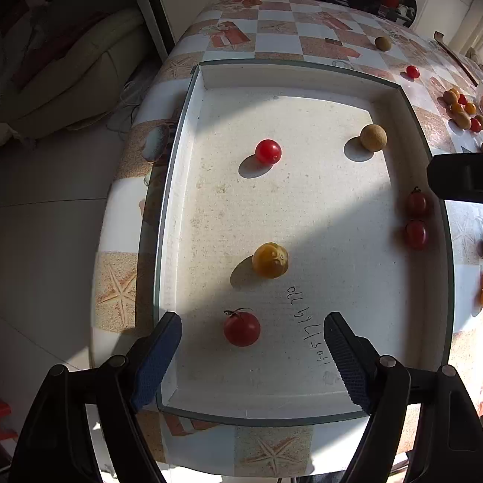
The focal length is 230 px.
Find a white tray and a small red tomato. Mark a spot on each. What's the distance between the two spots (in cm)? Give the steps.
White tray: pixel (335, 212), depth ≈ 16.4 cm
Small red tomato: pixel (240, 327), depth ≈ 13.5 cm
Gap across the image ≈ 10.4 cm
Depth gap = 16.4 - 13.5 = 2.9 cm
Total distance = √(gap across the image² + depth gap²) = √(10.4² + 2.9²) = 10.8 cm
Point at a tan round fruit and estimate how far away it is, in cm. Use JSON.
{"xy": [372, 136], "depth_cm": 15.4}
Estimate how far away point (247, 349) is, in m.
0.15
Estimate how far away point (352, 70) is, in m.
0.16
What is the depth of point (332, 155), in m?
0.17
